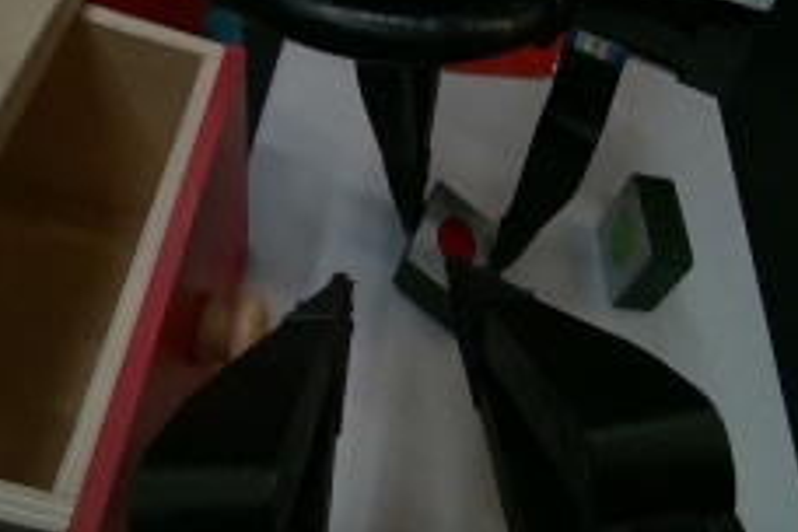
- If the gripper fingers can only open to 2.6 cm, is the dark green block at pixel (649, 246) narrow enough to fit between them?
[A] No
[B] Yes
- [A]
- To place the white cutting board at pixel (309, 176) at the dark green block at pixel (649, 246), which direction across the image would it travel, left or right?
[A] right
[B] left
- [A]
